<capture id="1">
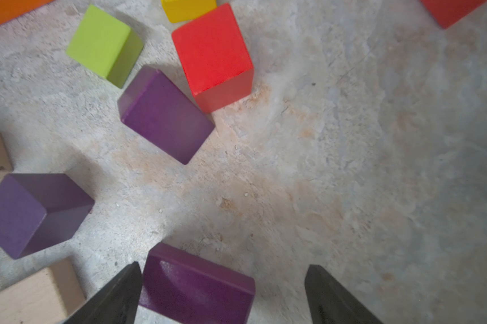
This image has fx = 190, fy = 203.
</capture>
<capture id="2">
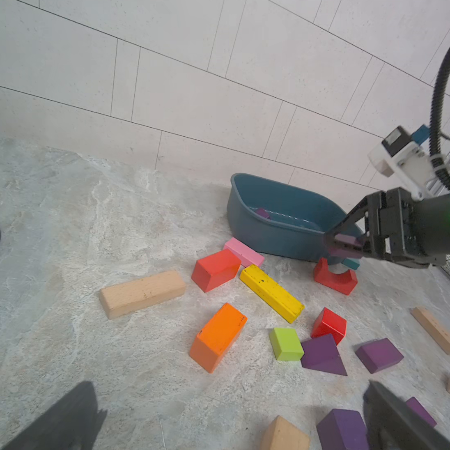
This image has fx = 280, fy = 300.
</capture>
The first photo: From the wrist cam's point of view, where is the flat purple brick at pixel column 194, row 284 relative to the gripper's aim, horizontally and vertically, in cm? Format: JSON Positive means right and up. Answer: {"right_cm": -1.5, "up_cm": -0.3}
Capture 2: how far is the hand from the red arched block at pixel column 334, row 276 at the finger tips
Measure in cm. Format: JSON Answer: {"value_cm": 41.9}
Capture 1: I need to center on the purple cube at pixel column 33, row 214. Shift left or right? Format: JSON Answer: {"value": "left"}
